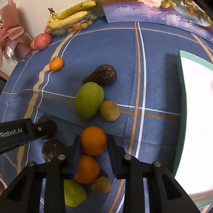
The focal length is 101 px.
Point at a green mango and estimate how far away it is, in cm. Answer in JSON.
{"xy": [89, 100], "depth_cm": 12.1}
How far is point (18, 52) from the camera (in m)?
0.30
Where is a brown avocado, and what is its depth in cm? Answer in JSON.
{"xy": [102, 75], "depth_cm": 13.3}
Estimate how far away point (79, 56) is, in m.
0.20
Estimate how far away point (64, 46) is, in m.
0.24
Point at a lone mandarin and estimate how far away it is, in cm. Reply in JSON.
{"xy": [56, 63], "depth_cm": 19.1}
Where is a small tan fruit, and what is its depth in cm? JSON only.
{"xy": [109, 110], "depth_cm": 11.8}
